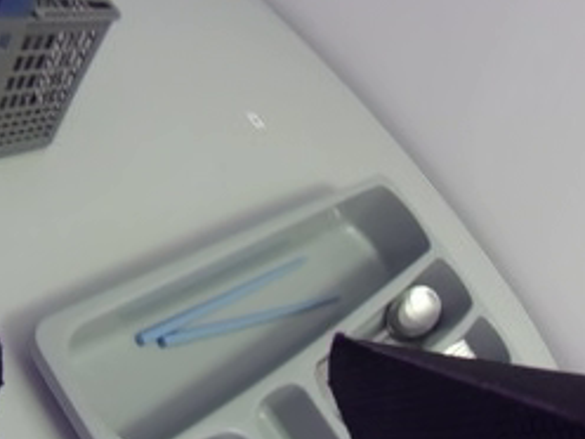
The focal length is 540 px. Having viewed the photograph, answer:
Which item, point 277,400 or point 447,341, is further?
point 447,341

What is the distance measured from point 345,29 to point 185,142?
1.363 ft

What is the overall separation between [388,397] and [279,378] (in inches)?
8.37

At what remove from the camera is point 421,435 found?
74 millimetres

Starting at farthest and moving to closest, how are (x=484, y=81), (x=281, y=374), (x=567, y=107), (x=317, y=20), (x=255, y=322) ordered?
(x=317, y=20) > (x=484, y=81) > (x=567, y=107) > (x=255, y=322) > (x=281, y=374)

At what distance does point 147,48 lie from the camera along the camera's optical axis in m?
0.504

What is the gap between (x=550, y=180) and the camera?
65.0 centimetres

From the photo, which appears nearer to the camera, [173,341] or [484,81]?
[173,341]

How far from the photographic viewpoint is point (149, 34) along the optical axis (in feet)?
1.722

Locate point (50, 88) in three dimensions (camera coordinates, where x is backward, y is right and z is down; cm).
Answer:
(-29.6, -14.5, -8.1)

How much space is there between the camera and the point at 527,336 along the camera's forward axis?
2.093 feet

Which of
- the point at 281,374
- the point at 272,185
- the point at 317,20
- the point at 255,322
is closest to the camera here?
the point at 281,374

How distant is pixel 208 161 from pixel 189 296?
0.150m

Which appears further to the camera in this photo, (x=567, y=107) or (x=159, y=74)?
(x=567, y=107)

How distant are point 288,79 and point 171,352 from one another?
17.16 inches

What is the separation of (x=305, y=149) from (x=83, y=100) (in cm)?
24.2

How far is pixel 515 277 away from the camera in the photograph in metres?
0.705

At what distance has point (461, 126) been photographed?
0.702 metres

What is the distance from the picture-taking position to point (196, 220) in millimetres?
394

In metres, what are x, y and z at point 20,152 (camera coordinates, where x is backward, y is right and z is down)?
(-0.325, -0.181, -0.046)

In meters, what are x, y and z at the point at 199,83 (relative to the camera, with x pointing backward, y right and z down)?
(-0.521, -0.091, -0.136)

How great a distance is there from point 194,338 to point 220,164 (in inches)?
7.10

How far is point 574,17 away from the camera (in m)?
0.576
